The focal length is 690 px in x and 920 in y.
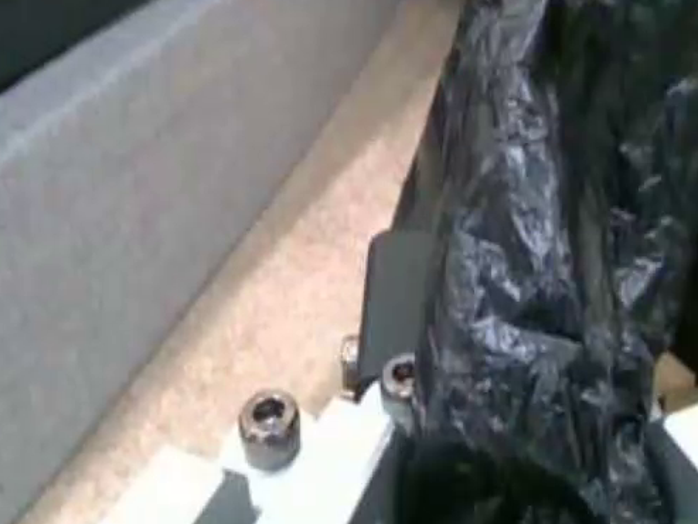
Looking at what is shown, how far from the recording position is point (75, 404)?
1.593 feet

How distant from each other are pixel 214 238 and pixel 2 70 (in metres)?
0.205

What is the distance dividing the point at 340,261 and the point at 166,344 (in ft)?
0.489

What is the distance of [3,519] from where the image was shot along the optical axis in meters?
0.455

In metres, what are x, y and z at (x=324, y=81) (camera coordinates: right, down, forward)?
(-0.024, -0.142, 0.719)

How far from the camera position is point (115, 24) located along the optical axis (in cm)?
48.2

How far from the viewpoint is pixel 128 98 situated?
47.8 centimetres

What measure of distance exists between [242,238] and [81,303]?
177 mm

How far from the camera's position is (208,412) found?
19.91 inches

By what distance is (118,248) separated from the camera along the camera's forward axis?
493 millimetres

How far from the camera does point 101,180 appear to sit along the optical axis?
0.470 meters

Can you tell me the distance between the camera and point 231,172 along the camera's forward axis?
1.952 feet

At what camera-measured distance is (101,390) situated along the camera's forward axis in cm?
50.2

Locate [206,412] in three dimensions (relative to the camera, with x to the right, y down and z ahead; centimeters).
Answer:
(-10.0, 7.9, 50.6)

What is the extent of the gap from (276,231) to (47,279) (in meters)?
0.225

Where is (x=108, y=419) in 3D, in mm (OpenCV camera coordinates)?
(-168, 82, 510)

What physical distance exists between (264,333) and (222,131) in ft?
0.425
